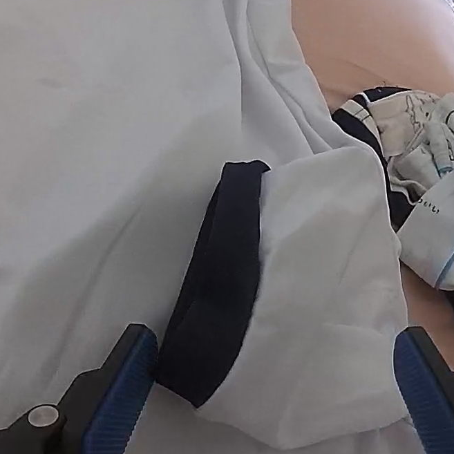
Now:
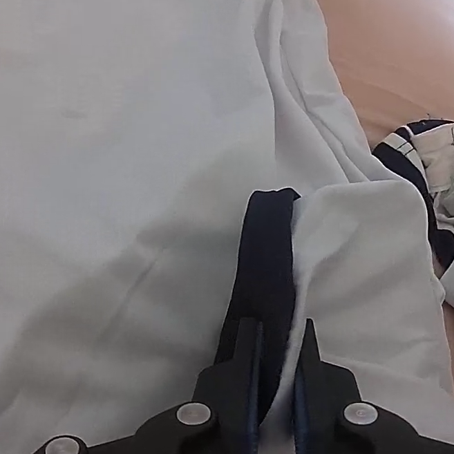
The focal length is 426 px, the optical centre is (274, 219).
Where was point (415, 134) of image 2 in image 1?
[372, 101]
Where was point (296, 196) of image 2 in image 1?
[265, 168]
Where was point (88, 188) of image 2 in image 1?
[73, 154]
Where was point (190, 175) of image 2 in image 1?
[167, 140]
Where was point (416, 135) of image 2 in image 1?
[372, 102]
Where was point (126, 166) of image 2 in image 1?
[107, 132]
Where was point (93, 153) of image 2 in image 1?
[75, 121]
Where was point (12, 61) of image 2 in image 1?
out of view
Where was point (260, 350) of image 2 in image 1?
moved
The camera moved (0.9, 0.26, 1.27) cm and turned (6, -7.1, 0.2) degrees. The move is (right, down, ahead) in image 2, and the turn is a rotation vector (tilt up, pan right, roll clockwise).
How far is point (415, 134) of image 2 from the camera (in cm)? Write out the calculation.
Match in image 1: (372, 101)
Lens distortion: too large to triangulate
Depth by eye ≈ 24.3 cm
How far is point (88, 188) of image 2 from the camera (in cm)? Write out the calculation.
Match in image 1: (73, 154)
Lens distortion: too large to triangulate
Depth by eye ≈ 13.2 cm
